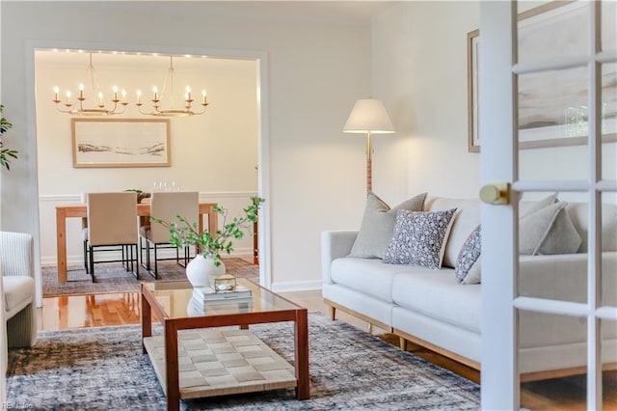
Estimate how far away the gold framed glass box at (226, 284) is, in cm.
314.8
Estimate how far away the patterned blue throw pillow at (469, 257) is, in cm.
322.5
